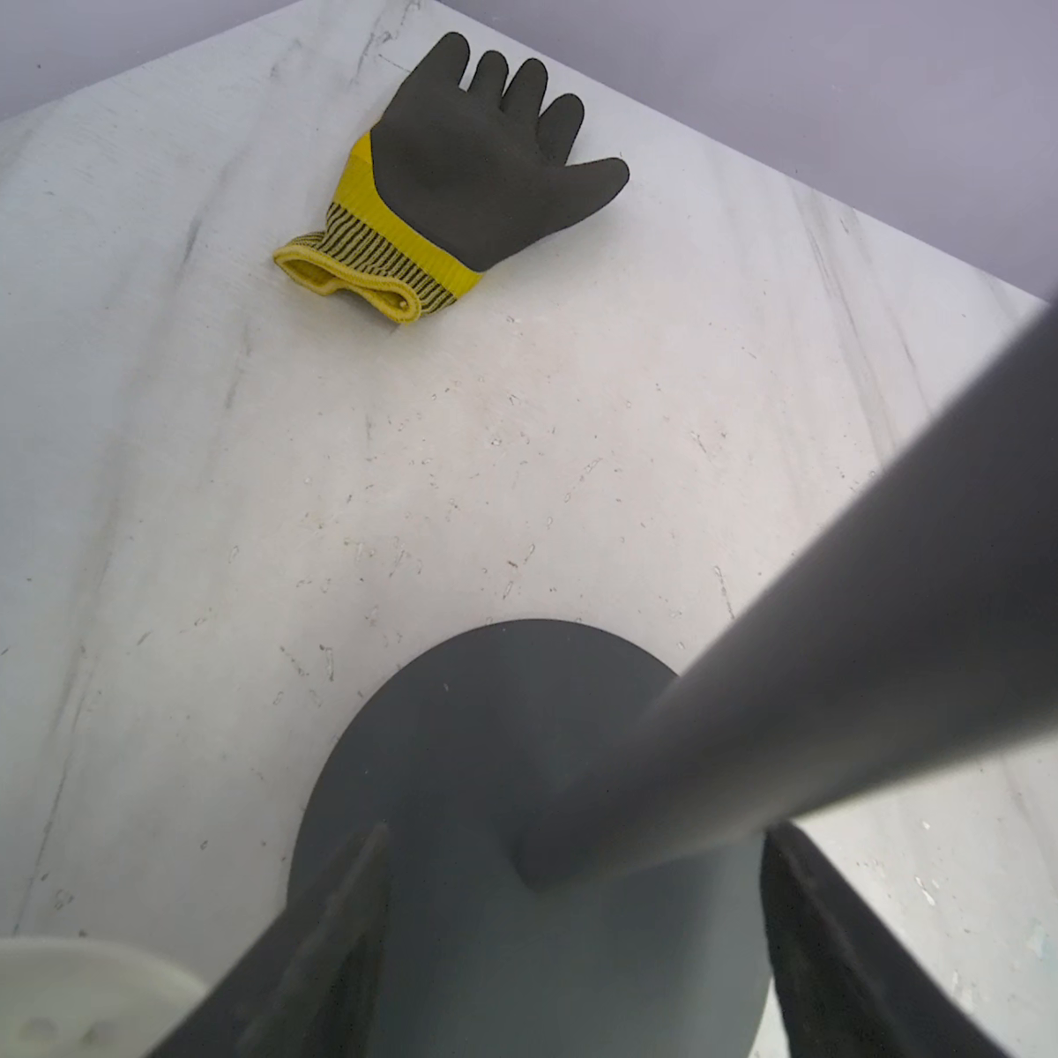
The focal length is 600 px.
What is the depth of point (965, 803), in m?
0.216
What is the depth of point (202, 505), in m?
0.209
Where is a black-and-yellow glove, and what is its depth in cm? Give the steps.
Pixel: (460, 182)
Edge pixels: (371, 130), (512, 254)
Size in pixels = sqrt((512 - 371)**2 + (254 - 130)**2) = 188 px
Physical size ~ 8.9 cm
Distance from the camera = focal length * physical size / size in pixels = 600 * 8.9 / 188 = 28.4 cm
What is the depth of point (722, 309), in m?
0.335
